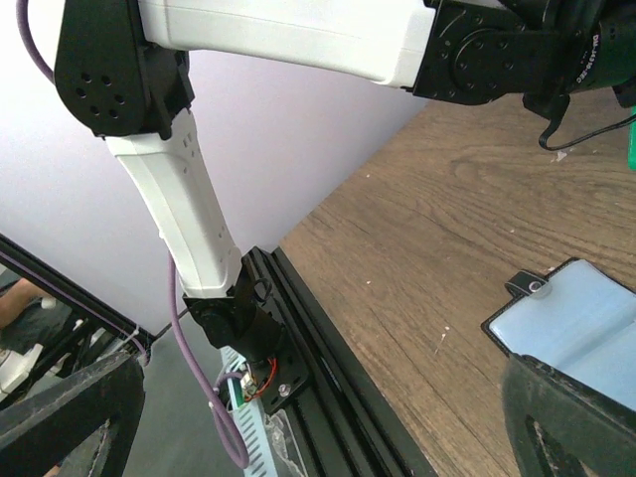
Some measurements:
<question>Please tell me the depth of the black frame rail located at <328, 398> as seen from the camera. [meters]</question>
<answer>0.414 meters.</answer>
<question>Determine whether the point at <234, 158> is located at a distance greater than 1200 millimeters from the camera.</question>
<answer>No.</answer>
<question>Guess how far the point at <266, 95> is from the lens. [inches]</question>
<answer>27.8 inches.</answer>
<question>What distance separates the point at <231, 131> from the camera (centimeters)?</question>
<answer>70.7 centimeters.</answer>
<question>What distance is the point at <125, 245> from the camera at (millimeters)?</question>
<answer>711 millimeters.</answer>
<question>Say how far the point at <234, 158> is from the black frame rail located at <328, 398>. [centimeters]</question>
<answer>47.8 centimeters.</answer>
